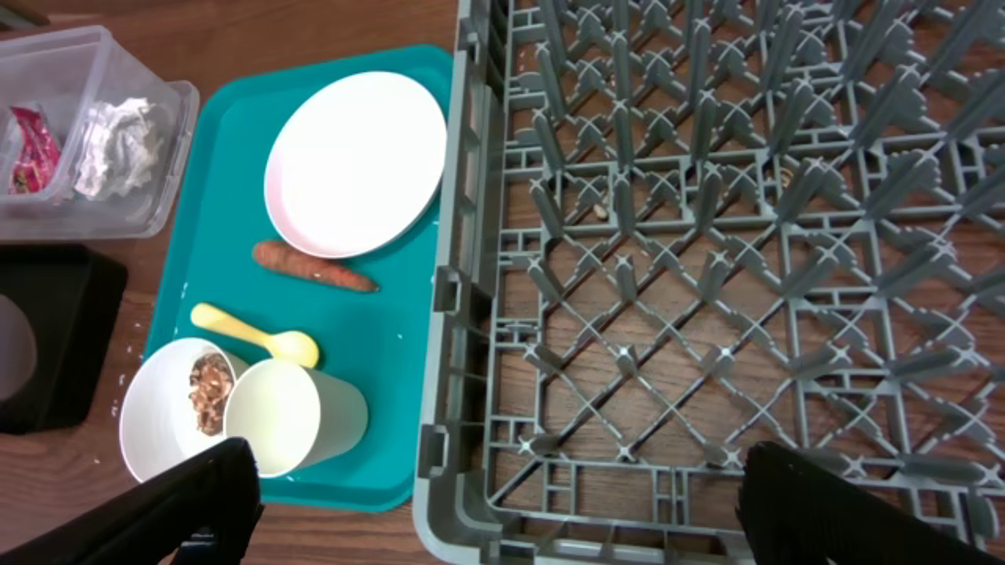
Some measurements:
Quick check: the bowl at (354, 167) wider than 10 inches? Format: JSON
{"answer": false}
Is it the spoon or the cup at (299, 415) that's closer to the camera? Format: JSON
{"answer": "cup"}
